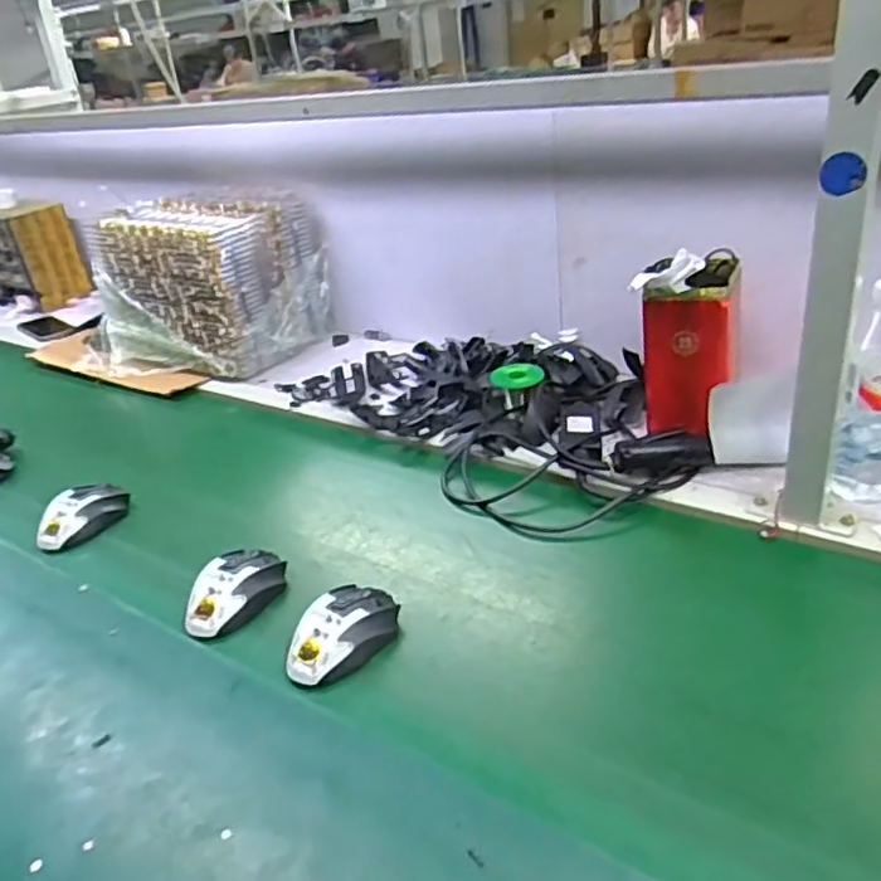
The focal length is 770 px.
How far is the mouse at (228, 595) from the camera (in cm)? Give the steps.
Endpoints: (186, 634), (274, 553)
Real size ≈ 11.8 cm
Size in pixels = √((274 − 186)² + (634 − 553)²) = 120 px
Distance = focal length × real size ÷ size in pixels = 770 × 11.8 ÷ 120 = 75.7 cm
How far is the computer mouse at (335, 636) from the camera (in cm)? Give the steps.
Endpoints: (287, 677), (387, 592)
Real size ≈ 11.9 cm
Size in pixels = √((387 − 287)² + (677 − 592)²) = 131 px
Distance = focal length × real size ÷ size in pixels = 770 × 11.9 ÷ 131 = 69.9 cm
